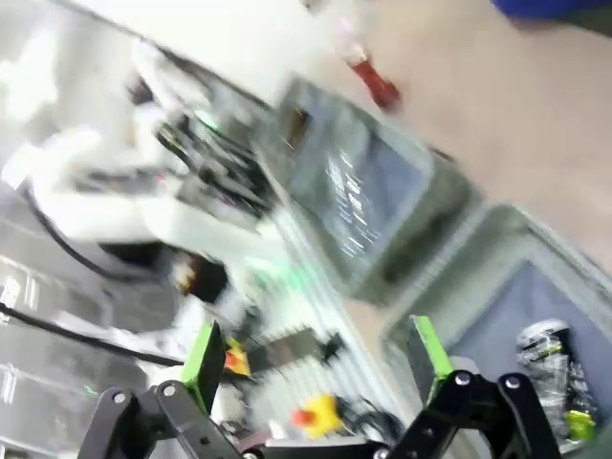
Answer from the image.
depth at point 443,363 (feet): 0.3
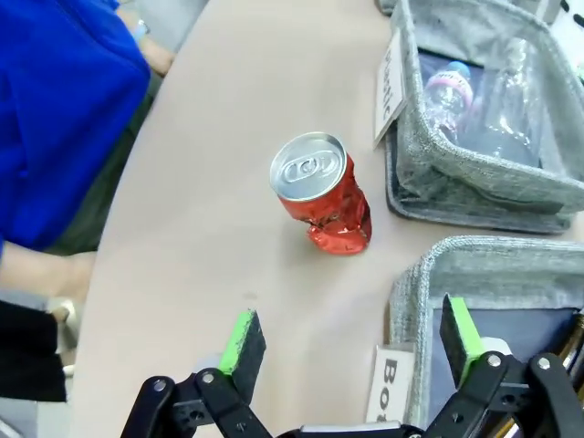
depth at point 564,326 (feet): 0.8
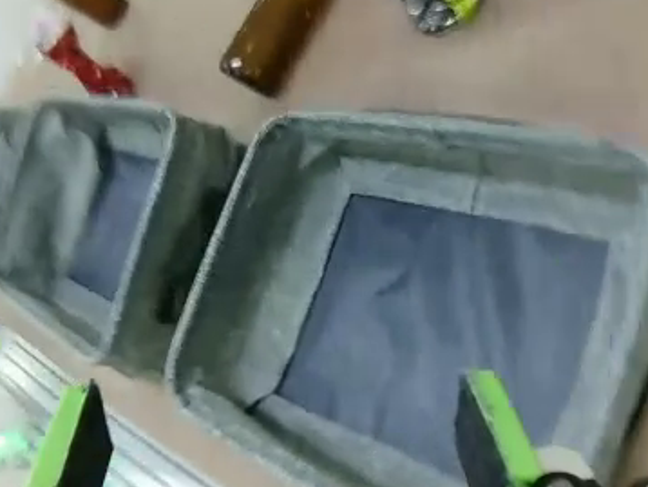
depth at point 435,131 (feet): 1.2
